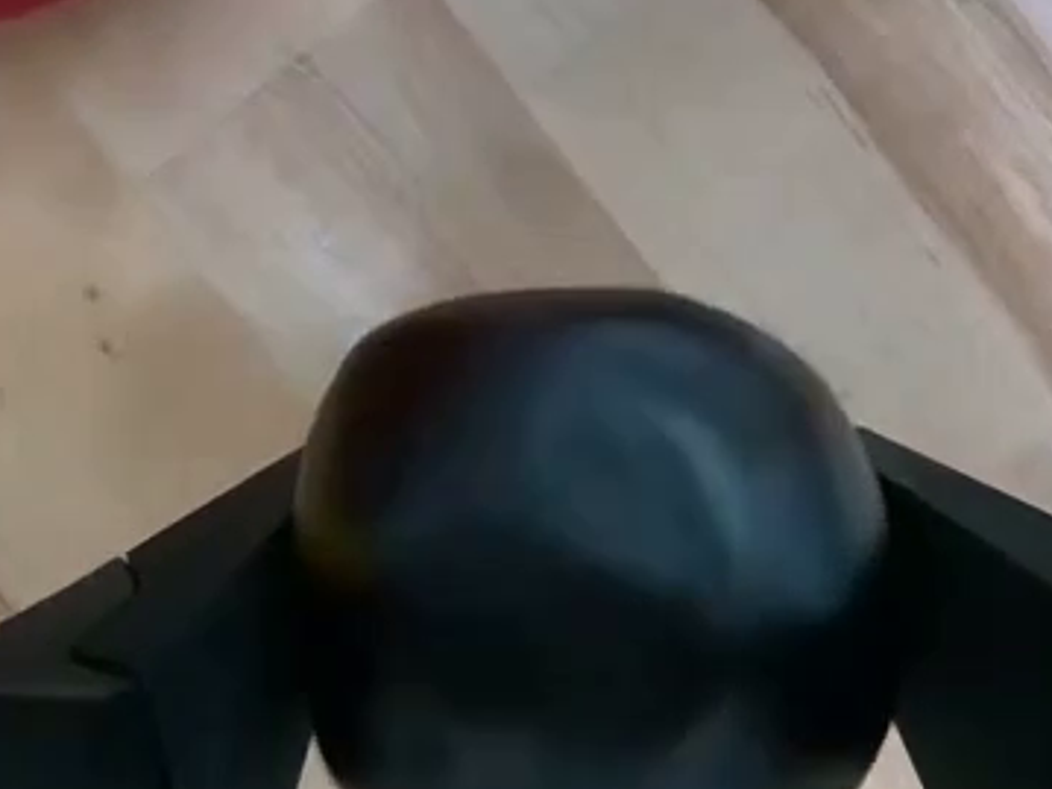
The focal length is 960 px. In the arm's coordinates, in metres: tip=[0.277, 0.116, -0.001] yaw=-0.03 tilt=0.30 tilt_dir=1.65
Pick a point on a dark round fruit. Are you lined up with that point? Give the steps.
Dark round fruit: pixel (596, 555)
Going straight down, the gripper lands at: (612, 484)
Gap right in the image ~ -0.003 m
Gap up in the image ~ 0.003 m
Image right, in the arm's axes = (cos(yaw), sin(yaw)) = (cos(-0.03), sin(-0.03)) = (1.000, -0.030)
Image up, in the arm's axes = (-sin(yaw), cos(yaw)) = (0.030, 1.000)
Move = gap right * image right + gap up * image up = -0.003 * (1.000, -0.030) + 0.003 * (0.030, 1.000) = (-0.003, 0.003) m
Goal = tip + move = (0.277, 0.116) + (-0.003, 0.003) = (0.274, 0.119) m
Length of the move = sqrt((-0.003)**2 + 0.003**2) = 0.004 m
Lined up (within 0.02 m)? 0.004 < 0.02, so yes
